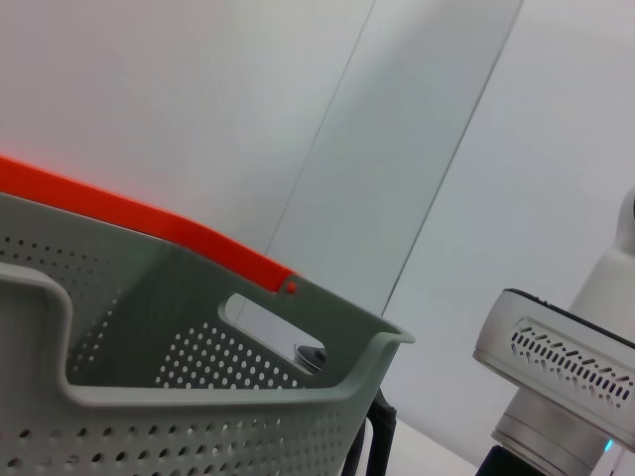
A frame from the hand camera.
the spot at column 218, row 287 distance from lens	50.5 cm.
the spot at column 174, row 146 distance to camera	51.6 cm.
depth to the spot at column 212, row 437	25.8 cm.
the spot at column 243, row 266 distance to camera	49.9 cm.
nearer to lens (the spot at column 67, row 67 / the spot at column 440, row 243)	The spot at column 67, row 67.
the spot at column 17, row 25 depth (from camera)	38.6 cm.
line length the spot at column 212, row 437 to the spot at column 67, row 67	29.0 cm.
